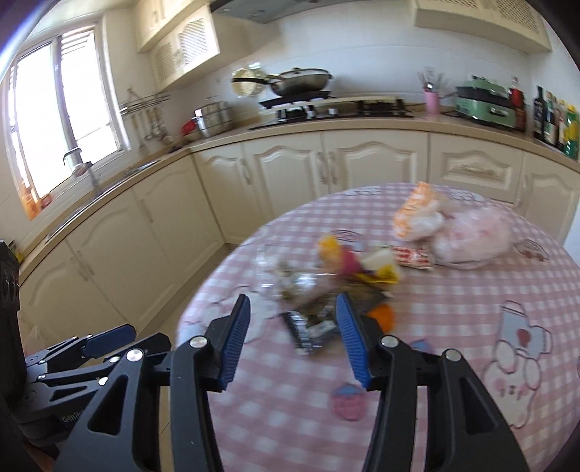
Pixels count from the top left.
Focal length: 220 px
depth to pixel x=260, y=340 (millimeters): 195
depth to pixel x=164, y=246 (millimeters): 1117
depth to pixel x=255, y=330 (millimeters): 204
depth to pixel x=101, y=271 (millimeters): 777
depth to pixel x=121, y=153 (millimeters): 1216
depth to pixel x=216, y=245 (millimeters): 1489
